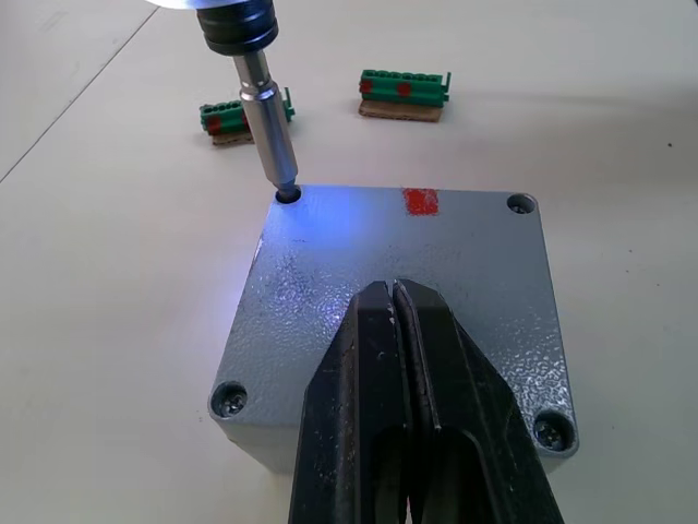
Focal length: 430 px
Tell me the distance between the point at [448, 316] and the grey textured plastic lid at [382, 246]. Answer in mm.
Somewhere around 38 millimeters.
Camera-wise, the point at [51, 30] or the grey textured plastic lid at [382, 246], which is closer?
The nearer one is the grey textured plastic lid at [382, 246].
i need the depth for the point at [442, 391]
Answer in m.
Approximately 0.062 meters.
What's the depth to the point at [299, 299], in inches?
The depth is 4.2 inches.
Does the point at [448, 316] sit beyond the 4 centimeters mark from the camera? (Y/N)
Y
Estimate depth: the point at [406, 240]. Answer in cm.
Approximately 11.6 centimeters.
